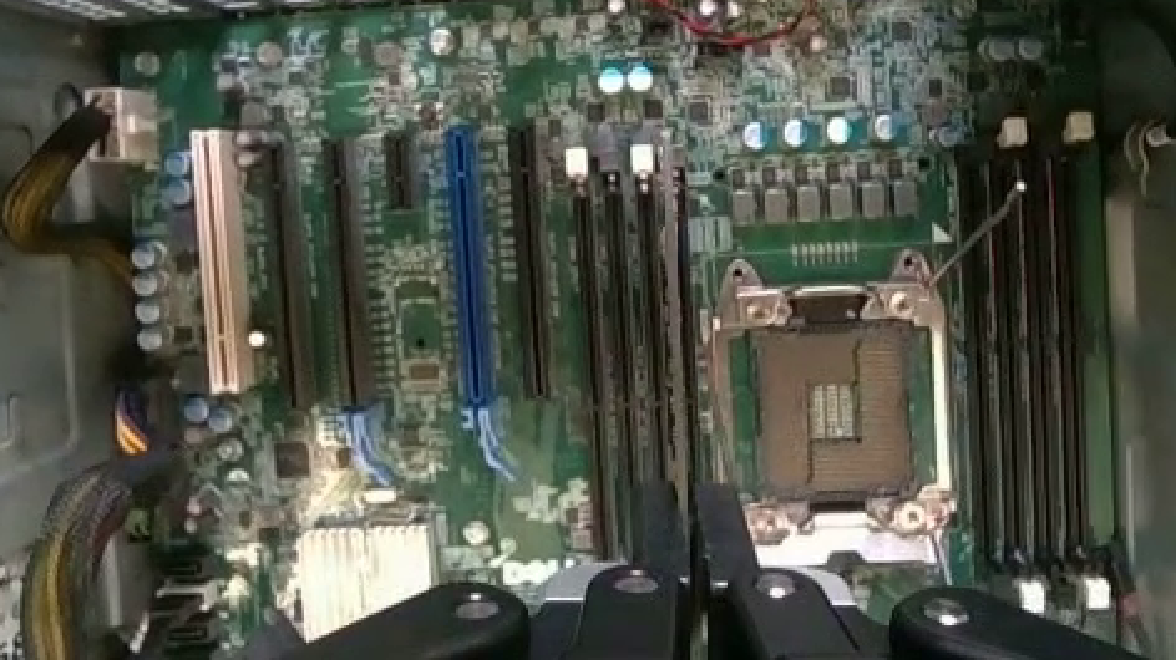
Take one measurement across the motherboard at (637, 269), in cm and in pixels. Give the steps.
Actual size ≈ 31.9 cm
Edges: (135, 291), (1100, 250)
Size in pixels = √((1100 - 135)² + (291 - 250)²) = 966 px
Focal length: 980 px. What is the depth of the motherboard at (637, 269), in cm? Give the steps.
Depth = focal length · actual size / size in pixels = 980 · 31.9 / 966 = 32.4 cm
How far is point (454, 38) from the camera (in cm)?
32.6
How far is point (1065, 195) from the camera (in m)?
0.32
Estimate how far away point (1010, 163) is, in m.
0.32
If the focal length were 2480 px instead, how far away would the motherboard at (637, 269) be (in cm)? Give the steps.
Depth = focal length · actual size / size in pixels = 2480 · 31.9 / 966 = 81.9 cm
